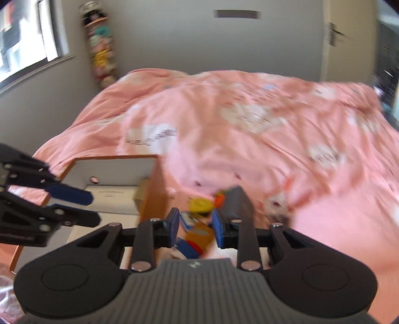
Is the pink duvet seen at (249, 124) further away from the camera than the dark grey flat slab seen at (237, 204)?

yes

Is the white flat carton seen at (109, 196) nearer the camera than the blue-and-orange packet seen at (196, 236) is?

no

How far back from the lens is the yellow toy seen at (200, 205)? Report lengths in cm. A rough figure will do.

approximately 38 cm

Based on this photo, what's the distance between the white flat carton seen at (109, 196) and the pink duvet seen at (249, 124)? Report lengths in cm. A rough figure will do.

approximately 46 cm

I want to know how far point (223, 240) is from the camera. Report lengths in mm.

approximately 91 mm

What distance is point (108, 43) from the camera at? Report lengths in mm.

approximately 1559 mm

